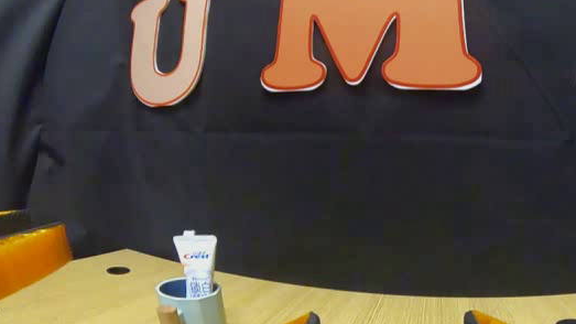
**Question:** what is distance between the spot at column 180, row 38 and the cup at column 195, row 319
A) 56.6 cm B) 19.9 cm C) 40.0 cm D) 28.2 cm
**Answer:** A

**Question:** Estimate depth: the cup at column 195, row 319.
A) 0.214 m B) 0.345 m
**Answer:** B

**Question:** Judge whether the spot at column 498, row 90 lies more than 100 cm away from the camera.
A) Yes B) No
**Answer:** B

